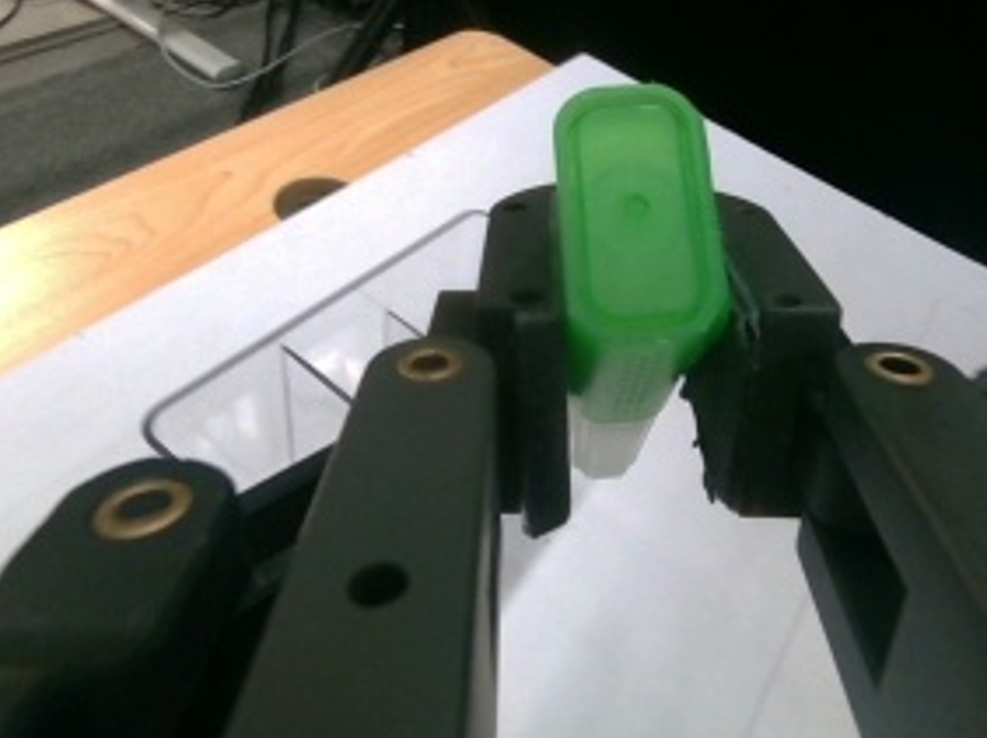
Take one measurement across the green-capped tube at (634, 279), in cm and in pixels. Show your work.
True size ≈ 2.0 cm
Edges: (562, 285), (730, 272)
Apparent size = √((730 - 562)² + (285 - 272)²) = 169 px
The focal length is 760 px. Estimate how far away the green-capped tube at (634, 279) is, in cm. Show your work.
Distance = focal length · true size / apparent size = 760 · 2.0 / 169 = 9.0 cm
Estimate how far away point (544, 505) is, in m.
0.092
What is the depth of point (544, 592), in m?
0.279
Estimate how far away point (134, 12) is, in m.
1.548
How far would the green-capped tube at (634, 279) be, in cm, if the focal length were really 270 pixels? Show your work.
Distance = focal length · true size / apparent size = 270 · 2.0 / 169 = 3.2 cm
